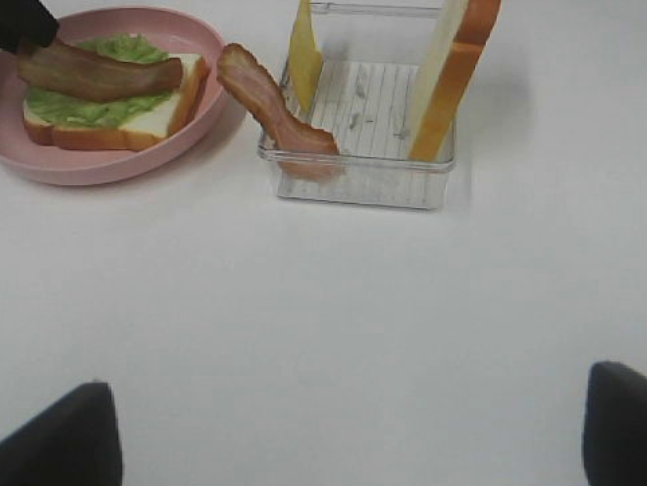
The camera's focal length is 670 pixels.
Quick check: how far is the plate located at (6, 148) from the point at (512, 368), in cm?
It comes to 39.7 cm.

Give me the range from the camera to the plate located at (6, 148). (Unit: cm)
About 51.5 cm.

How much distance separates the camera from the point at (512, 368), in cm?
The point at (512, 368) sits about 38.7 cm away.

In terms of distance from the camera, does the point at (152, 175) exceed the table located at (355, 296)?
yes

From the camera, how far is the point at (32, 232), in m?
I'd say 0.473 m.

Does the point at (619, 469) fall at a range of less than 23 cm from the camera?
yes

